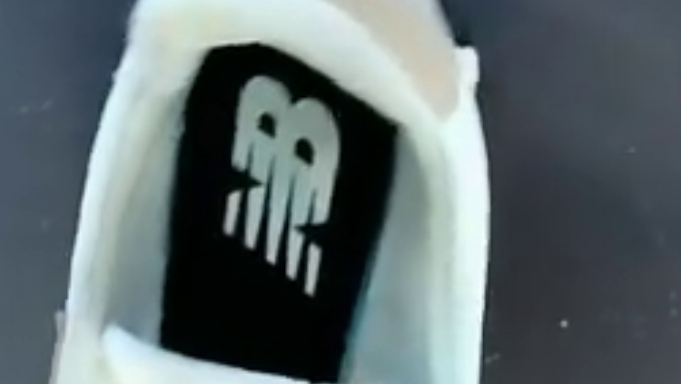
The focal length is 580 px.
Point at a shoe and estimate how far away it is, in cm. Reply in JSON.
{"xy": [276, 273], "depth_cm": 16.3}
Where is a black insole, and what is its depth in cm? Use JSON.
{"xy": [281, 156], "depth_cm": 15.6}
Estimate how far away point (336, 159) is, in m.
0.154
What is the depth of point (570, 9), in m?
0.172
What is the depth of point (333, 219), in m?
0.157
